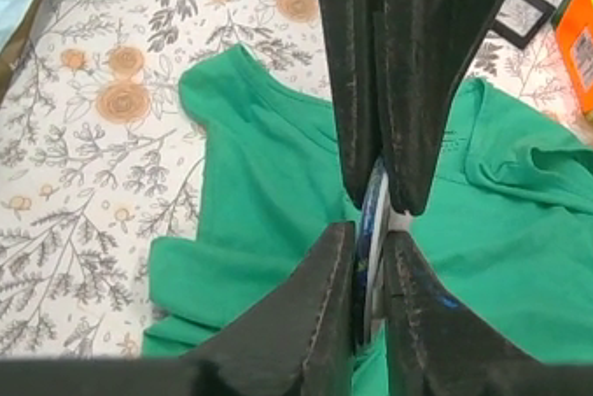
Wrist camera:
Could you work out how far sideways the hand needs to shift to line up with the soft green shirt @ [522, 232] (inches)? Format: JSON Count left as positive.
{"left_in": -4.4}
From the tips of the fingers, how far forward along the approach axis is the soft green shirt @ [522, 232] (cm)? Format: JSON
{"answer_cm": 21.2}
